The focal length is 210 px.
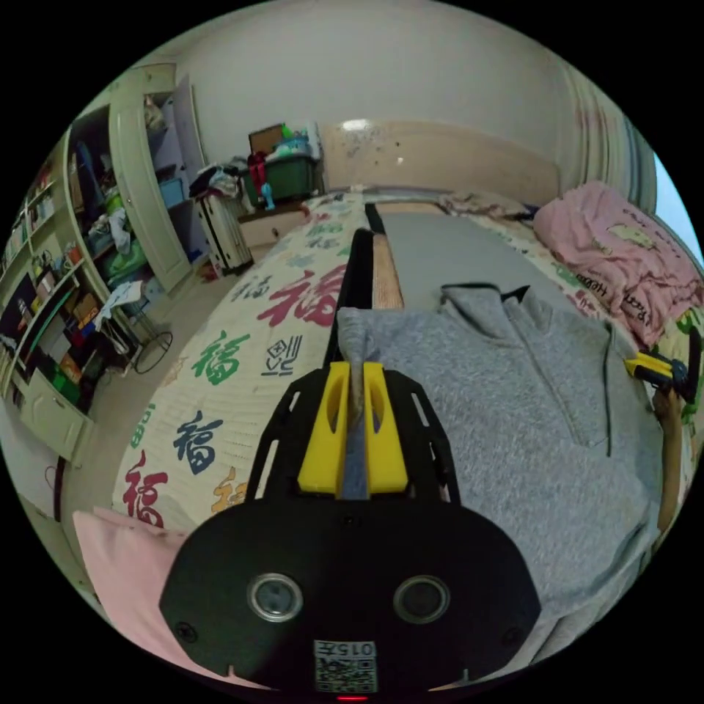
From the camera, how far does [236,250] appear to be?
1.85m

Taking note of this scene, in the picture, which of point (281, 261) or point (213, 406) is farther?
point (281, 261)

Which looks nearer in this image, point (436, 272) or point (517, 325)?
point (517, 325)

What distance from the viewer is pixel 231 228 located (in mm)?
1663

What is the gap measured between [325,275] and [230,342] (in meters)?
0.30

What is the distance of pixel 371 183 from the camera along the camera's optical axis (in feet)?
5.34

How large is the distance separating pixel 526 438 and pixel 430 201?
170.3 cm

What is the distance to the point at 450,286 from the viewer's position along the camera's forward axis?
0.38 meters

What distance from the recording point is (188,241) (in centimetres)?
202.4

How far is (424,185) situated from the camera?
1.54 meters

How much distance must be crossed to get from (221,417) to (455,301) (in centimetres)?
46.6

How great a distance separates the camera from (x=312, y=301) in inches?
17.68

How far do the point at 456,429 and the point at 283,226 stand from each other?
1830mm

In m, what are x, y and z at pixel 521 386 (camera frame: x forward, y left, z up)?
(0.265, -0.264, -0.042)

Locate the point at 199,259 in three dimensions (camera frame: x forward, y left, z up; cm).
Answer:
(220.7, 220.5, 141.6)

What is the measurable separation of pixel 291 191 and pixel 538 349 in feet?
7.00

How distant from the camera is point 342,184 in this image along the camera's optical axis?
5.478 feet

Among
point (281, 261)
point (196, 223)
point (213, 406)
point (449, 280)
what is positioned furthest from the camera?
point (196, 223)

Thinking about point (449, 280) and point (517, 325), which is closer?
point (517, 325)

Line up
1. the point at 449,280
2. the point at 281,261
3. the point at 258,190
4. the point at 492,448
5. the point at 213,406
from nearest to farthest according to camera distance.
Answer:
the point at 492,448
the point at 213,406
the point at 449,280
the point at 281,261
the point at 258,190

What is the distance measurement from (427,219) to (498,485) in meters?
1.17

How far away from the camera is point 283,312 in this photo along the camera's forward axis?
17.85 inches

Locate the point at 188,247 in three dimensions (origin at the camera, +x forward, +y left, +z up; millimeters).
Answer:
(2072, 2361, 1582)
